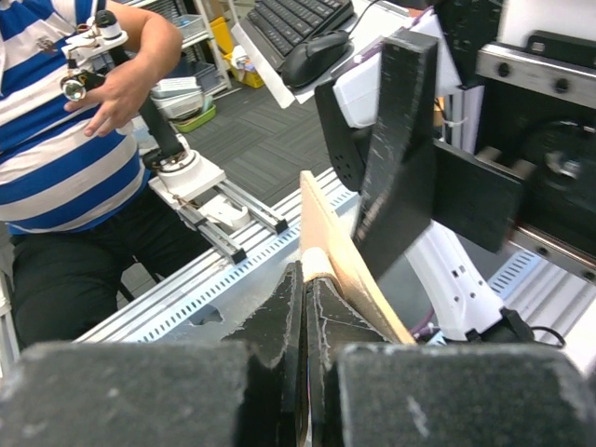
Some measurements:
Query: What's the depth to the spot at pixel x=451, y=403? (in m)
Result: 0.031 metres or so.
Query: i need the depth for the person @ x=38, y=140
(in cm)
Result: 84.0 centimetres or so.
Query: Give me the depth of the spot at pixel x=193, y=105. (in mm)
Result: I'd estimate 3250 millimetres.
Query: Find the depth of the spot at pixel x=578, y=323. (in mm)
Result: 554 millimetres from the camera.
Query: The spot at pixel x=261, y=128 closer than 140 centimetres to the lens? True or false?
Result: false
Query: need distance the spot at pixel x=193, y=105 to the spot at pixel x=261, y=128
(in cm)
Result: Roughly 67.3 centimetres.
